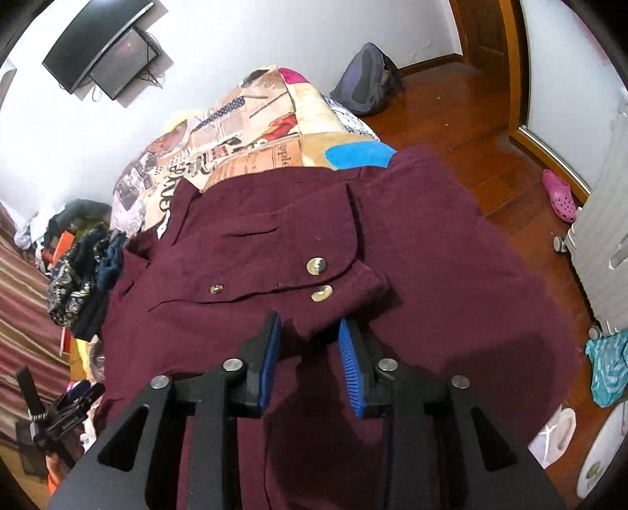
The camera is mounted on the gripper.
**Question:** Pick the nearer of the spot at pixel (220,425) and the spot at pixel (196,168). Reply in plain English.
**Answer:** The spot at pixel (220,425) is closer to the camera.

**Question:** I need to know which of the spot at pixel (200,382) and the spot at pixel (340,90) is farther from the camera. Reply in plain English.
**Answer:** the spot at pixel (340,90)

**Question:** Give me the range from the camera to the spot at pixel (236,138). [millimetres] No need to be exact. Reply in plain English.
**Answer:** Maybe 555 millimetres.

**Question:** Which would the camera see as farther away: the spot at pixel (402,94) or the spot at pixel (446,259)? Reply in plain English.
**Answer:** The spot at pixel (402,94) sits farther back.

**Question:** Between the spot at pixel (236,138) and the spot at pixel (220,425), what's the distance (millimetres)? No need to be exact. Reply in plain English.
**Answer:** I'd say 640 millimetres.

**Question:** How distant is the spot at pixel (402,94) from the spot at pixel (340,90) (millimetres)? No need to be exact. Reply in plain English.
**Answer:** Estimated: 391 millimetres.

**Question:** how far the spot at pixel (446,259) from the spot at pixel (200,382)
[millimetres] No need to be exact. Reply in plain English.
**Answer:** ~142 millimetres

